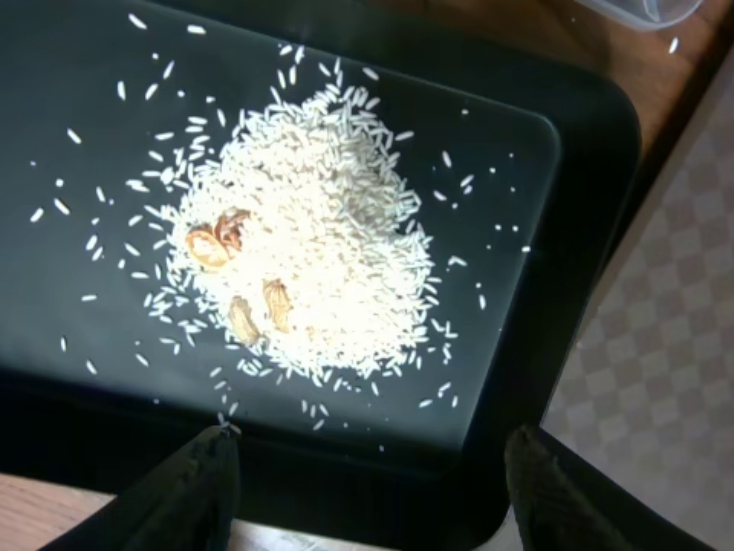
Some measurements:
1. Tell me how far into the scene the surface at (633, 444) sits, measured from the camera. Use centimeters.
23.0 cm
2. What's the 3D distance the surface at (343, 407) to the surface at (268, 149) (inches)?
4.5 in
